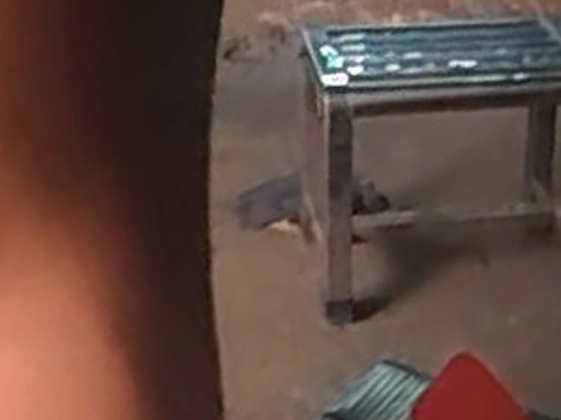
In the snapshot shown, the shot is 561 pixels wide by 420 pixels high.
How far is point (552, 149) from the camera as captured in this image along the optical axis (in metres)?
1.400

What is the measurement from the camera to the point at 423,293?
1.493 m

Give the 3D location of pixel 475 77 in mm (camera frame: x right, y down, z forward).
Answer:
(194, -132, 1291)

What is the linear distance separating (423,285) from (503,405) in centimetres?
69.0

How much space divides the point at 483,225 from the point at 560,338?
18.2 centimetres

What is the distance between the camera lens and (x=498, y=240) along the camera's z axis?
1.416 m

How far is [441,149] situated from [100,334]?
4.503 ft

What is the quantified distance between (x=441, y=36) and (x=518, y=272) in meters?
0.278

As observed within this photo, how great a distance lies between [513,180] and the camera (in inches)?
56.98

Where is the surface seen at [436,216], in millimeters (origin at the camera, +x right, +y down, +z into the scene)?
(180, 7, 1499)

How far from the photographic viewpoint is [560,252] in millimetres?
1337

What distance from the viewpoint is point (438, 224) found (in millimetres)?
1502

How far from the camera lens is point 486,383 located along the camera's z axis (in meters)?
0.807

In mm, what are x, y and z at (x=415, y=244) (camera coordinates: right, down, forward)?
(158, 40, 1519)

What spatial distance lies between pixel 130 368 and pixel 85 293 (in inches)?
0.52

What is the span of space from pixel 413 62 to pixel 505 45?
3.83 inches

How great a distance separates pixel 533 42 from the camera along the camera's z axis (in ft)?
4.262

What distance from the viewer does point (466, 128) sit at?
1.516m
